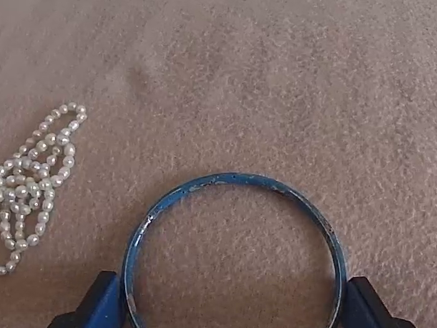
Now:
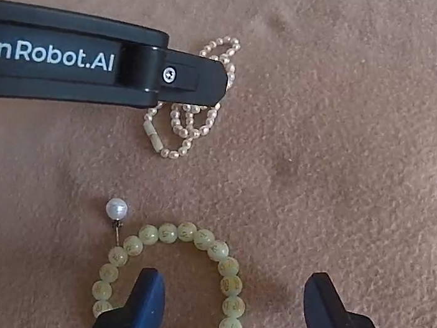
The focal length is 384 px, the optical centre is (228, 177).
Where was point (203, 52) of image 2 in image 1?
[43, 125]
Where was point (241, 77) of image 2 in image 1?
[82, 162]
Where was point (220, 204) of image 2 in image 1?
out of view
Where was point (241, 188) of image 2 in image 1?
hidden
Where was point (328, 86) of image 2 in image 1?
[188, 176]
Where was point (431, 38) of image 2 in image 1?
[342, 93]
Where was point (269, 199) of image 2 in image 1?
out of view
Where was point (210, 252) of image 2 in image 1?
out of view
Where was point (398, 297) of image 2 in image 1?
out of view
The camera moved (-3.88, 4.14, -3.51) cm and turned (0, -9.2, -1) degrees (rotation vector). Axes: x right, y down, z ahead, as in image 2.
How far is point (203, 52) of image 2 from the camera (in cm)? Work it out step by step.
In image 1: (43, 125)
Lens distortion: too large to triangulate
Estimated depth ≈ 18.9 cm
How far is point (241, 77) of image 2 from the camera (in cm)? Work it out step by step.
In image 1: (82, 162)
Lens distortion: too large to triangulate
Estimated depth ≈ 18.0 cm
